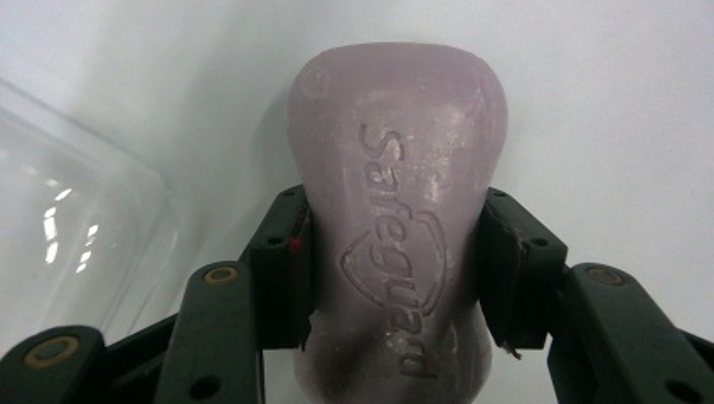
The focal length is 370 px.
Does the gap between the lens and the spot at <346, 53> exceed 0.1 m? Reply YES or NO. NO
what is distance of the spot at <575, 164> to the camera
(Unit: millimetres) Approx. 112 mm
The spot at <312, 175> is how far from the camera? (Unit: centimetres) Approx. 8 cm
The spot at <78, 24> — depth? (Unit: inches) Approx. 4 in
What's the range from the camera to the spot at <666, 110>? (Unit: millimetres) Approx. 109 mm
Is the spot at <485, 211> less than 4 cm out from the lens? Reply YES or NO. NO
